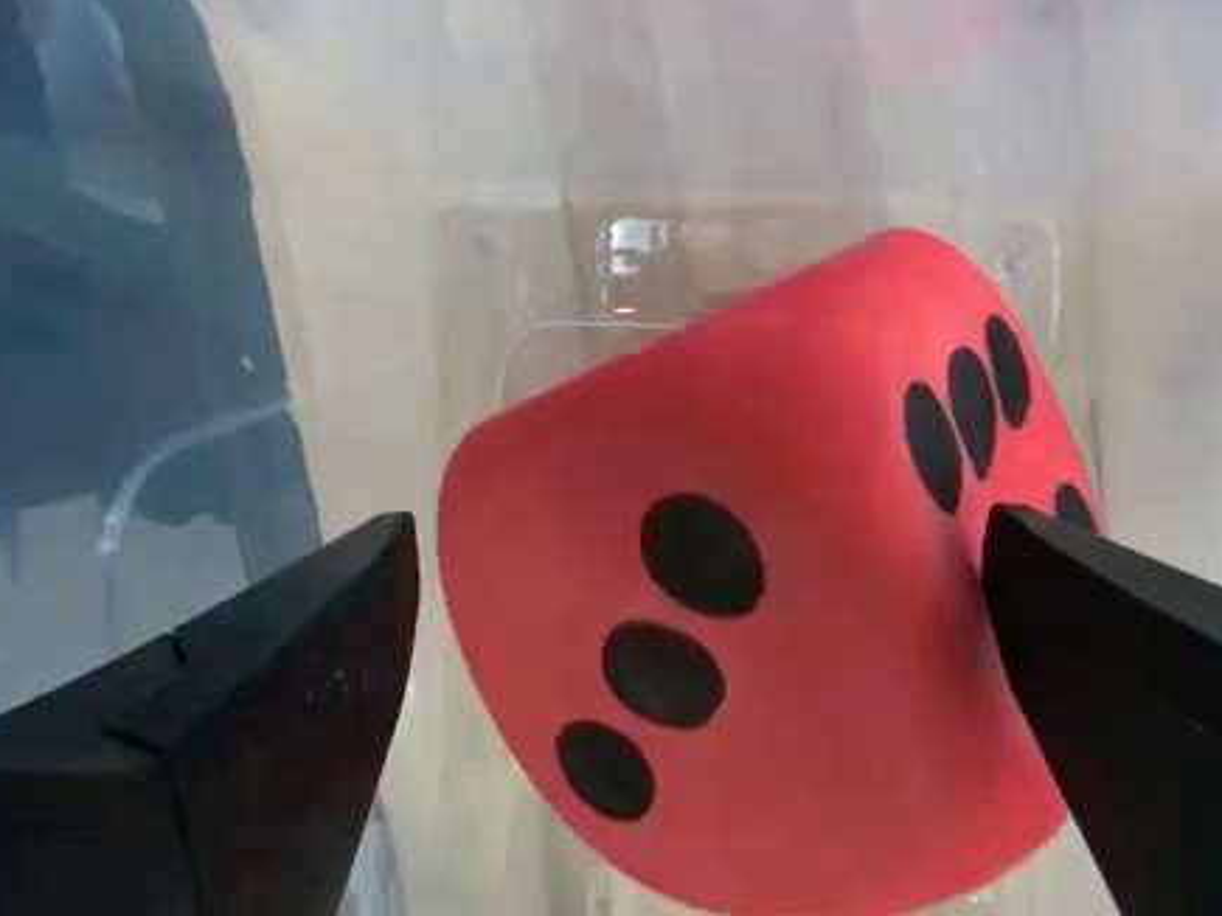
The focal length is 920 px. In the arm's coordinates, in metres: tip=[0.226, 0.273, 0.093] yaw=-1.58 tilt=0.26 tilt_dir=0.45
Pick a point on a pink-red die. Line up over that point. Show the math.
Pink-red die: pixel (757, 639)
Spot straight below the gripper: (726, 561)
Offset right in the image ≈ 0.004 m
Offset up in the image ≈ -0.010 m
Image right, in the arm's axes = (cos(yaw), sin(yaw)) = (cos(-1.58), sin(-1.58)) = (-0.009, -1.000)
Image up, in the arm's axes = (-sin(yaw), cos(yaw)) = (1.000, -0.009)
Move = offset right × image right + offset up × image up = 0.004 × (-0.009, -1.000) + (-0.010) × (1.000, -0.009) = (-0.010, -0.004) m
Goal = tip + move = (0.226, 0.273) + (-0.010, -0.004) = (0.216, 0.269) m
Distance to move = √((-0.010)² + (-0.004)²) = 0.011 m
Lined up before the move (within 0.02 m)? 0.011 < 0.02, so yes
